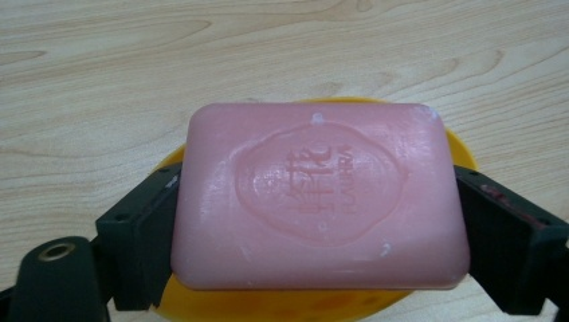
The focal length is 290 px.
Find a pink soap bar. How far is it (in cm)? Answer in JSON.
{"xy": [318, 203], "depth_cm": 7.5}
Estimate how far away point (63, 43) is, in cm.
17.4
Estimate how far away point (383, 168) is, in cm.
7.8
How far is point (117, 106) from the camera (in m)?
0.164
